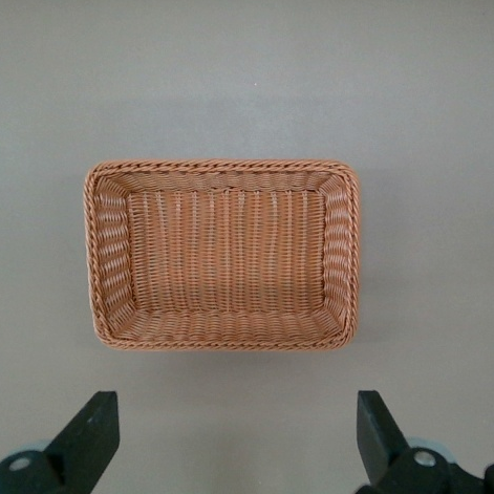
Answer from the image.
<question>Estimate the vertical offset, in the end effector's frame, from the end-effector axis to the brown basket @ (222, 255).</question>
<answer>Up 0.6 inches</answer>
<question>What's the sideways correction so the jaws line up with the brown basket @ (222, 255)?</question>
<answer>Left 1.9 inches</answer>
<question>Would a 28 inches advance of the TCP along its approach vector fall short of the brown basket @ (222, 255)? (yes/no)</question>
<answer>No</answer>
